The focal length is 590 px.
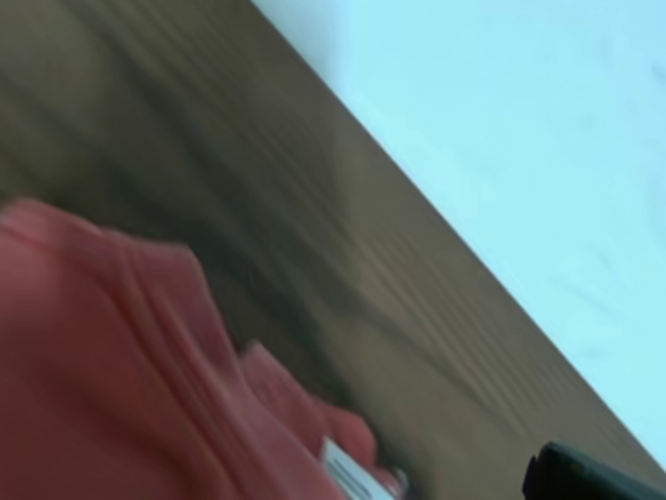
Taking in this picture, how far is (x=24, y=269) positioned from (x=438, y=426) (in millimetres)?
211

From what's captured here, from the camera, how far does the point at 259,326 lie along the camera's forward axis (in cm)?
25.7

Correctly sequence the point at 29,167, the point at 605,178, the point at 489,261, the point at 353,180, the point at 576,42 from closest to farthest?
the point at 29,167 < the point at 576,42 < the point at 605,178 < the point at 353,180 < the point at 489,261

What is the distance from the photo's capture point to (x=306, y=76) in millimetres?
309

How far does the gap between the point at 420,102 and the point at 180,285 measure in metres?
0.151

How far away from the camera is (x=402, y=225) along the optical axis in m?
0.324

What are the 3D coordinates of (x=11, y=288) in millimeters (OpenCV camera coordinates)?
(-110, 13, 188)

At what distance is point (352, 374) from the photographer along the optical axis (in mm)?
280

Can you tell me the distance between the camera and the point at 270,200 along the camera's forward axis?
0.277 metres

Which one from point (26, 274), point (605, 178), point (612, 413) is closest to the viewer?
point (26, 274)

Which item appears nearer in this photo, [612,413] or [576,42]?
[576,42]

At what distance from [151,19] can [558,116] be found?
0.606 ft

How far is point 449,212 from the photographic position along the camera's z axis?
335 mm

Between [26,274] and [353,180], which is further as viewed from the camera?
[353,180]

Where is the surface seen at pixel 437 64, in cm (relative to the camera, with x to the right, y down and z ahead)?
(4.6, -8.4, 27.7)

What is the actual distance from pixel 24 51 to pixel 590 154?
0.794ft

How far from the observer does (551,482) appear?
3.67 inches

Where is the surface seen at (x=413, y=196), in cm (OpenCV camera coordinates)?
(4.3, -2.9, 33.3)

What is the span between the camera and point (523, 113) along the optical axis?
273mm

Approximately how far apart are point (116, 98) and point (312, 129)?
0.331ft

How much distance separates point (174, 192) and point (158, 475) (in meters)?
0.117

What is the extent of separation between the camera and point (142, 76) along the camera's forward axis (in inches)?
9.94

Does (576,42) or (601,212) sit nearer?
(576,42)
